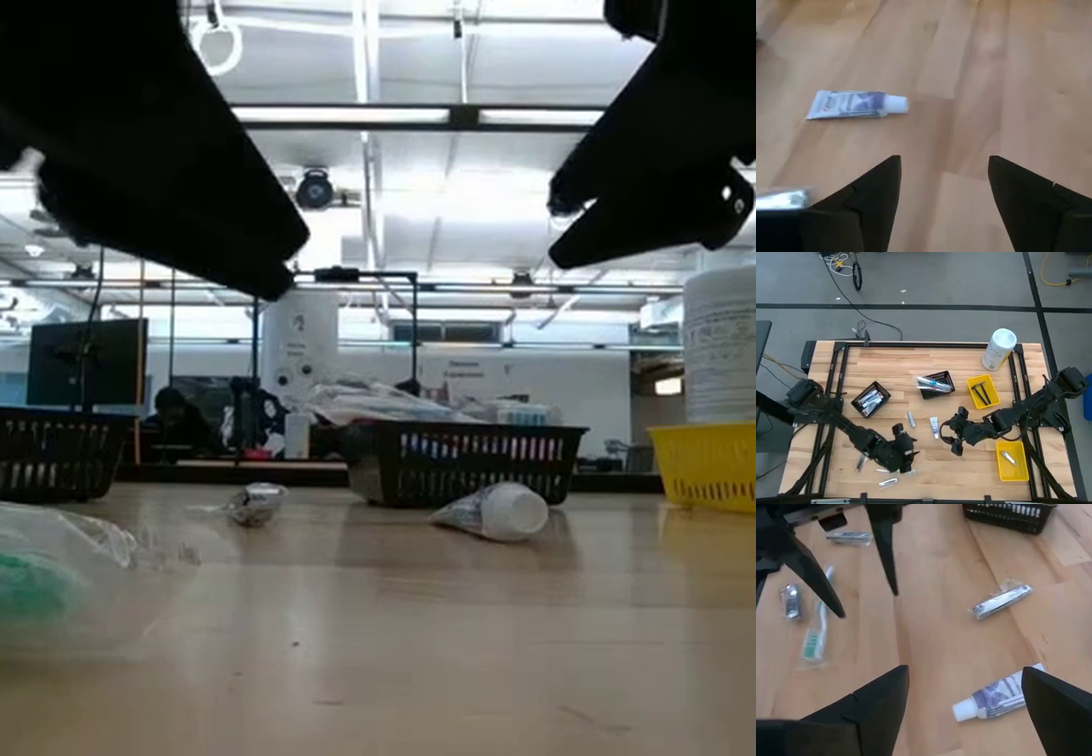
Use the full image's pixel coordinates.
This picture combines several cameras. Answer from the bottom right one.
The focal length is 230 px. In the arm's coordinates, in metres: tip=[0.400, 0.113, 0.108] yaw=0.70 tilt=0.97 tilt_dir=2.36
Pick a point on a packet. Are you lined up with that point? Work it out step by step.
Packet: at (1002, 601)
Spot straight below the gripper: (976, 731)
Offset right in the picture ≈ 0.040 m
Offset up in the picture ≈ 0.140 m
Picture right, in the arm's axes = (cos(yaw), sin(yaw)) = (cos(0.70), sin(0.70)) = (0.765, 0.644)
Picture up, in the arm's axes = (-sin(yaw), cos(yaw)) = (-0.644, 0.765)
Move = offset right × picture right + offset up × picture up = 0.040 × (0.765, 0.644) + 0.140 × (-0.644, 0.765) = (-0.060, 0.133) m
New position = tip + move = (0.400, 0.113) + (-0.060, 0.133) = (0.340, 0.246) m
Distance to move = √((-0.060)² + 0.133²) = 0.146 m
Lined up (within 0.02 m)? 0.146 ≥ 0.02, so no
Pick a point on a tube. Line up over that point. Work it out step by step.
Tube: at (1000, 698)
Spot straight below the gripper: (976, 731)
Offset right in the picture ≈ 0.022 m
Offset up in the picture ≈ 0.023 m
Picture right, in the arm's axes = (cos(yaw), sin(yaw)) = (cos(0.70), sin(0.70)) = (0.765, 0.644)
Picture up, in the arm's axes = (-sin(yaw), cos(yaw)) = (-0.644, 0.765)
Move = offset right × picture right + offset up × picture up = 0.022 × (0.765, 0.644) + 0.023 × (-0.644, 0.765) = (0.002, 0.032) m
New position = tip + move = (0.400, 0.113) + (0.002, 0.032) = (0.402, 0.145) m
Distance to move = √(0.002² + 0.032²) = 0.032 m
Lined up to begin with (within 0.02 m)? 0.032 ≥ 0.02, so no
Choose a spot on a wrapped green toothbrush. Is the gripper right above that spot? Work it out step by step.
Wrapped green toothbrush: at (814, 640)
Spot straight below the gripper: (976, 731)
Offset right in the picture ≈ -0.181 m
Offset up in the picture ≈ 0.102 m
Picture right, in the arm's axes = (cos(yaw), sin(yaw)) = (cos(0.70), sin(0.70)) = (0.765, 0.644)
Picture up, in the arm's axes = (-sin(yaw), cos(yaw)) = (-0.644, 0.765)
Move = offset right × picture right + offset up × picture up = -0.181 × (0.765, 0.644) + 0.102 × (-0.644, 0.765) = (-0.204, -0.039) m
New position = tip + move = (0.400, 0.113) + (-0.204, -0.039) = (0.196, 0.074) m
Distance to move = √((-0.204)² + (-0.039)²) = 0.208 m
Lined up (within 0.02 m)? 0.208 ≥ 0.02, so no
